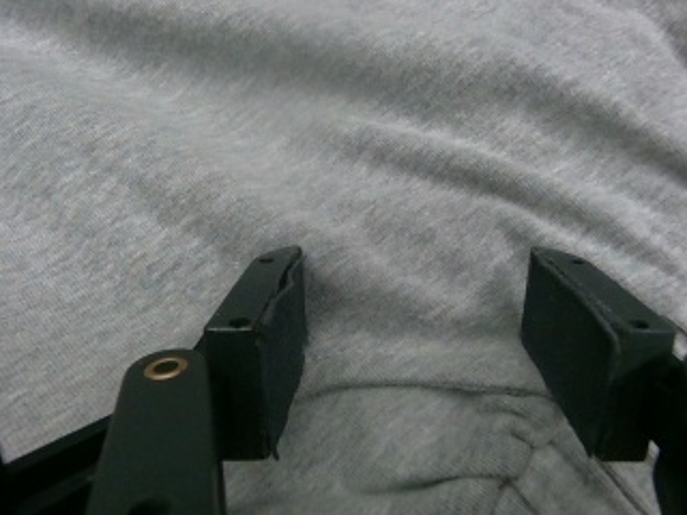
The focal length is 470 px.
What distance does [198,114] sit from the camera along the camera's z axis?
149 millimetres

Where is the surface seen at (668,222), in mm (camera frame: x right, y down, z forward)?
(95, -10, 130)

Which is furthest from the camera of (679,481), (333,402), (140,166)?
(140,166)

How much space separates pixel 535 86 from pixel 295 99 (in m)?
0.077

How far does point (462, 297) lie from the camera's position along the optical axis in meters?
0.114

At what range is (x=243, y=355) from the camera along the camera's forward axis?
0.235 feet

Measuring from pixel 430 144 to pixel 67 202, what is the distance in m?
0.098

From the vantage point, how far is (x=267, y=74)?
150 mm

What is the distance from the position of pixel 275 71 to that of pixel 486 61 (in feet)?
0.219

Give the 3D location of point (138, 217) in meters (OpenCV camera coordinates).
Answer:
(-0.051, -0.010, 0.119)

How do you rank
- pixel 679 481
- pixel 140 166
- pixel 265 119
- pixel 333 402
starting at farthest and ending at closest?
pixel 265 119 > pixel 140 166 > pixel 333 402 > pixel 679 481

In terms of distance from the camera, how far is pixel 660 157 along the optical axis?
5.56 inches

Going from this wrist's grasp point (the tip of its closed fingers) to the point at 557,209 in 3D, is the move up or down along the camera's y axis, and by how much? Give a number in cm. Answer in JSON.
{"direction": "up", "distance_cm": 2.1}

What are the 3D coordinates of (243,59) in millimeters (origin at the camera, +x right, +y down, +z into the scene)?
(-31, -63, 149)

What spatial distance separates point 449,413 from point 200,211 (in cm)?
7.7

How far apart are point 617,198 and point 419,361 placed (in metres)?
0.079

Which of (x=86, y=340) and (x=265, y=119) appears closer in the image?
(x=86, y=340)

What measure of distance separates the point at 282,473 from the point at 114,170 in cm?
8.7

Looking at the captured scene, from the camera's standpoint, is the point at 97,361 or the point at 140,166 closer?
the point at 97,361

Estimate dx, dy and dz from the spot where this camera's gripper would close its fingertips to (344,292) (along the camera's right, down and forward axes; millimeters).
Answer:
(-16, 1, 1)

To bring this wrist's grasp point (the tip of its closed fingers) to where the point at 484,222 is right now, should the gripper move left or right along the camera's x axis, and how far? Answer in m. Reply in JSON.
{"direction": "right", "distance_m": 0.022}

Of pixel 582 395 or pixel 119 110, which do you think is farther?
pixel 119 110

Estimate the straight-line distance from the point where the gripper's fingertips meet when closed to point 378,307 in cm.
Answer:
0.9

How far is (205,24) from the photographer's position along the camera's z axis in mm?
146

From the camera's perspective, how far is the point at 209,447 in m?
0.054

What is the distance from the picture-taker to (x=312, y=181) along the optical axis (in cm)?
13.2

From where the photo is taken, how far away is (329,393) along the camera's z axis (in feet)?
0.337
